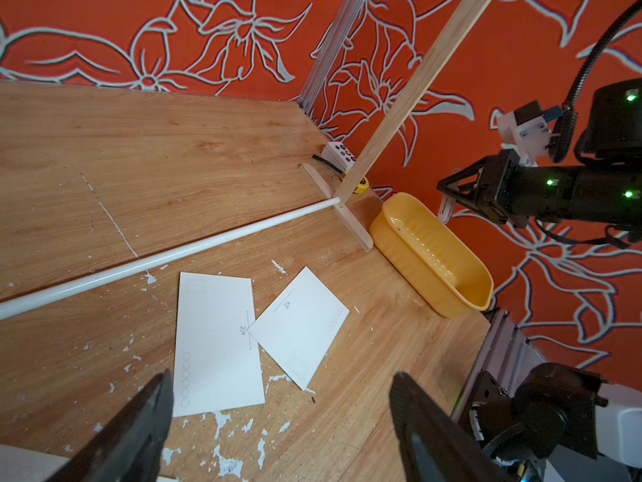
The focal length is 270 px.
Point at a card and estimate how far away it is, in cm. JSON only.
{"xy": [296, 328], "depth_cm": 36.2}
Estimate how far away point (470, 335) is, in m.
0.505
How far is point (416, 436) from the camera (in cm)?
7.9
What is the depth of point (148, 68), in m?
0.525
